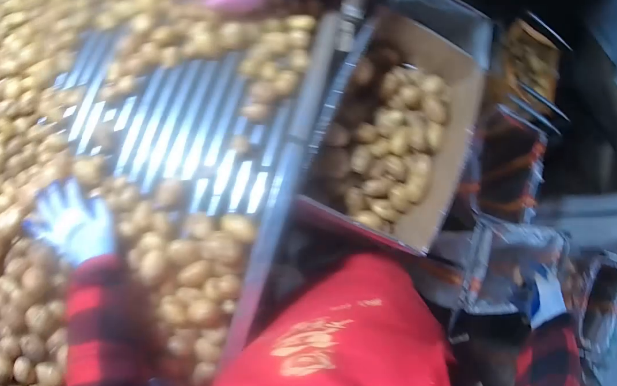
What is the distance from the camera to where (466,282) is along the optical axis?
63.7 cm

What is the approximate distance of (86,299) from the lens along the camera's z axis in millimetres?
365

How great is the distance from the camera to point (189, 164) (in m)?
0.566

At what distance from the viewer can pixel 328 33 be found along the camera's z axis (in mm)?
582

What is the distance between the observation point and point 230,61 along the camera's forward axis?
0.602 metres

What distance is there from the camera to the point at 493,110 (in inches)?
29.61

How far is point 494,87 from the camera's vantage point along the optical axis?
2.394 ft

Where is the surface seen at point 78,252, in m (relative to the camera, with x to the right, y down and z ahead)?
(-0.329, 0.095, 0.430)

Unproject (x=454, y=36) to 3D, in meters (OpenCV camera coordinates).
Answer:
(0.350, -0.352, 0.715)

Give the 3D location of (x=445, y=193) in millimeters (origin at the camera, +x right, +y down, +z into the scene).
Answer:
(252, 6, 617)

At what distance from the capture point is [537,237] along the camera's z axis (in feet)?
2.238

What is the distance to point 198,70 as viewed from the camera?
0.593m
